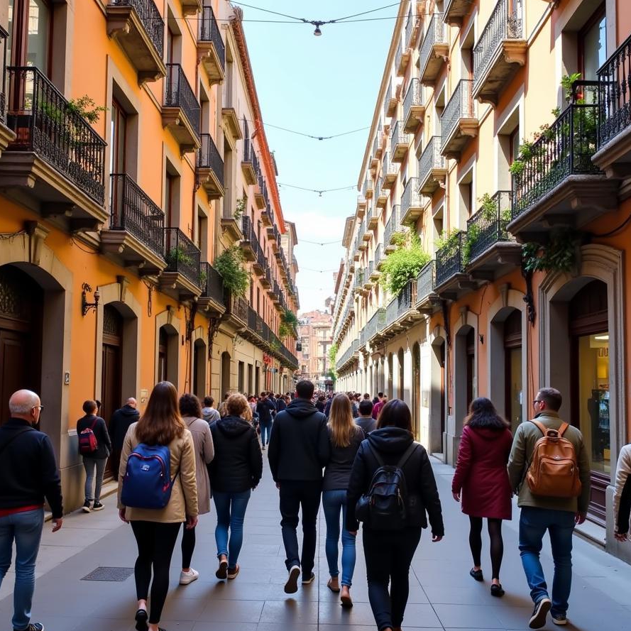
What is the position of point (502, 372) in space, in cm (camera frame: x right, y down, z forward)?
(377, 116, 1394)

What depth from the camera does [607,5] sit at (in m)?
8.84

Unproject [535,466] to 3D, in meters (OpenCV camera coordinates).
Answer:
(1.77, 1.22, 5.55)

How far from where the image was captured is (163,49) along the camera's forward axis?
46.6ft

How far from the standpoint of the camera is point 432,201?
19936mm

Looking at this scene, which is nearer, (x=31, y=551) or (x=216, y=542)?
(x=31, y=551)

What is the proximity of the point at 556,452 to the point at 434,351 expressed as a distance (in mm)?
14333

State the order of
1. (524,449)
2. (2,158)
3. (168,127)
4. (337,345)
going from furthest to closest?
(337,345) → (168,127) → (2,158) → (524,449)

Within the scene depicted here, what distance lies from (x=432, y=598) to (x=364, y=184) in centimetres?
4036

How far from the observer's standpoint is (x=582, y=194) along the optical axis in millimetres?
8210

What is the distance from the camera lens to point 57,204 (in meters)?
8.83

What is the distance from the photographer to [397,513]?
182 inches

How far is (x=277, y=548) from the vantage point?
8.08 meters

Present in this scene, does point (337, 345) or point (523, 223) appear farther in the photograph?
point (337, 345)

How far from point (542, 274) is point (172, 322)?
8.82 metres

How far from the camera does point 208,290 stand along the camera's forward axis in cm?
1874

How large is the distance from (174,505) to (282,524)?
1.67 meters

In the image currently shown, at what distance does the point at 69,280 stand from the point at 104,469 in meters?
3.55

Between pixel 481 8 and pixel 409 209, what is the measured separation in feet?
24.1

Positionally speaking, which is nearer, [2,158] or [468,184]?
[2,158]

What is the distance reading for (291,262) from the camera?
68.8 meters

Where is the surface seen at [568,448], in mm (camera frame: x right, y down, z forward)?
(2047, 1081, 5587)

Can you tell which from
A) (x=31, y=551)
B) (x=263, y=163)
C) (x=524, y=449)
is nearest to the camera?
(x=31, y=551)
